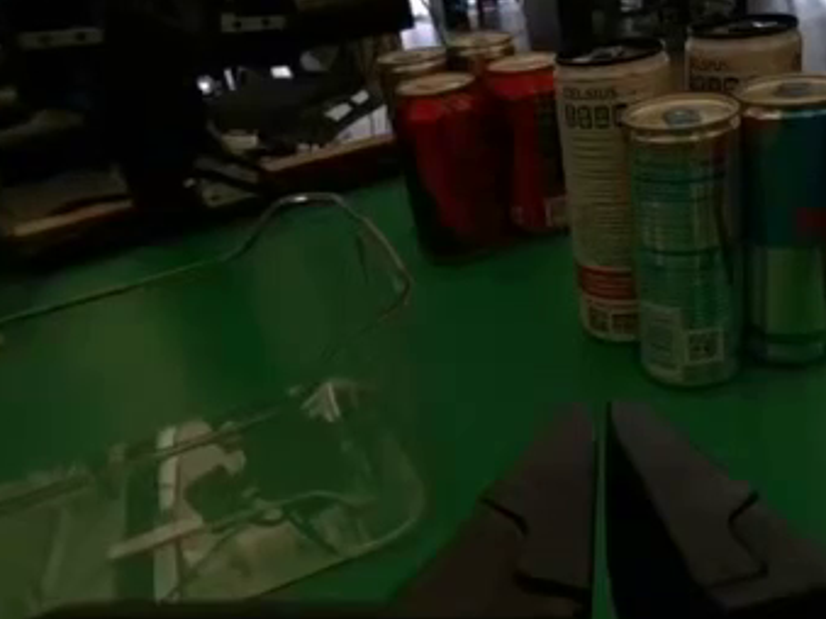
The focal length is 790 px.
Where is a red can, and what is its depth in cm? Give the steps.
Pixel: (520, 79)
Edges: (518, 54), (533, 232)
Size in pixels = sqrt((533 - 518)**2 + (232 - 54)**2) = 179 px
Actual size ~ 12.6 cm
Depth = focal length * actual size / size in pixels = 790 * 12.6 / 179 = 55.6 cm
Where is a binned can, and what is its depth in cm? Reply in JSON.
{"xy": [610, 76], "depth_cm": 36.8}
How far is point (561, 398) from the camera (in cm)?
40.4
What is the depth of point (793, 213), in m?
0.355
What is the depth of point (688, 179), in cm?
34.1
